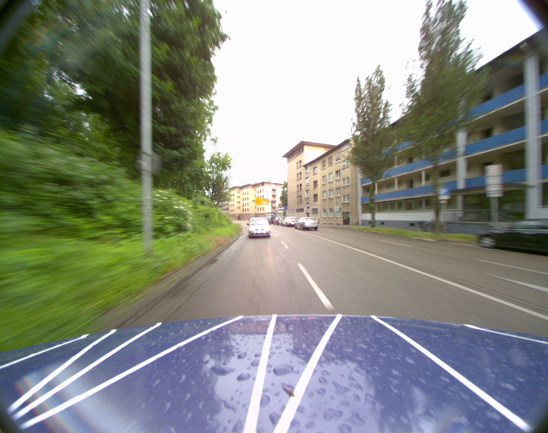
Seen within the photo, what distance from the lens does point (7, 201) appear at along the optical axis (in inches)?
189

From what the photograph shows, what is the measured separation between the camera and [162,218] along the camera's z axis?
8098 millimetres

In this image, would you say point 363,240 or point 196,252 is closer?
point 196,252

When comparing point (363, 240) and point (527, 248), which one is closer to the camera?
point (527, 248)

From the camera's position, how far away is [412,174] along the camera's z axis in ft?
67.2

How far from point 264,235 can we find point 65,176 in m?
10.5

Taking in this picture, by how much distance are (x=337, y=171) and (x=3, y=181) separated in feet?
109

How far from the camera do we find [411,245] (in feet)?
34.3

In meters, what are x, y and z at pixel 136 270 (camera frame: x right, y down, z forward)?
(-2.99, 1.13, 4.16)

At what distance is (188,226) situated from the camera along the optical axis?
9.23 metres

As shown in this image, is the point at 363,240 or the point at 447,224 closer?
the point at 363,240

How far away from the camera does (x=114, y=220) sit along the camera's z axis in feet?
21.8

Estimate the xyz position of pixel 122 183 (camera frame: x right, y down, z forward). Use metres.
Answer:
(-7.30, -1.70, 9.24)

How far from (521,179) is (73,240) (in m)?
22.6

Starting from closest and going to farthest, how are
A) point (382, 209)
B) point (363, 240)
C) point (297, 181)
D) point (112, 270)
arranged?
point (112, 270)
point (363, 240)
point (382, 209)
point (297, 181)

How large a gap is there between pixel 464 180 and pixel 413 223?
6020 mm

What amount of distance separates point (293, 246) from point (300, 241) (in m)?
2.51

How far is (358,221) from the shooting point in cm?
2912

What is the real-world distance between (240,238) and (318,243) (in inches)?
255

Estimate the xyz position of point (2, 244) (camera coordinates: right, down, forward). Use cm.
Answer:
(-566, 54, 399)

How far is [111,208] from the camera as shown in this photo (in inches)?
270

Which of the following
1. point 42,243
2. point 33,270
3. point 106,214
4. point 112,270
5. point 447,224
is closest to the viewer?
point 33,270

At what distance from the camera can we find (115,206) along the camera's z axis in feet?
22.9
